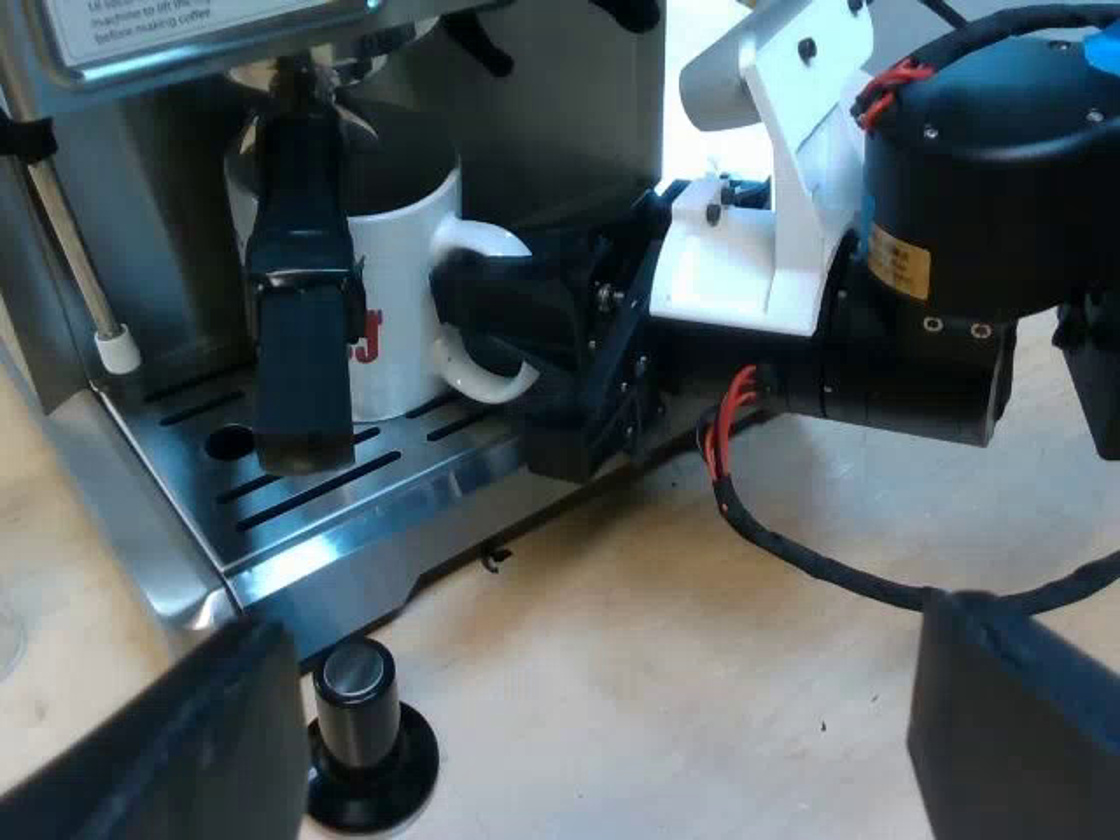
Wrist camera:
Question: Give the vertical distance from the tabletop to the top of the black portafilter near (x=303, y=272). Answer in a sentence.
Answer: The top of the black portafilter near (x=303, y=272) is 7.7 inches above the tabletop.

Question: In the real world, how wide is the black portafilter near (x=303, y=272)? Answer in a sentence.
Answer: The physical width of the black portafilter near (x=303, y=272) comes out to 1.0 inches.

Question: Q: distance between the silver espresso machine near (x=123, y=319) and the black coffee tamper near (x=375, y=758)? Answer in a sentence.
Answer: Measured in 3D, the distance from the silver espresso machine near (x=123, y=319) to the black coffee tamper near (x=375, y=758) is 7.3 inches.

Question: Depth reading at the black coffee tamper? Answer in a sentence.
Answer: The z-distance from the camera to the black coffee tamper is 13.5 inches.

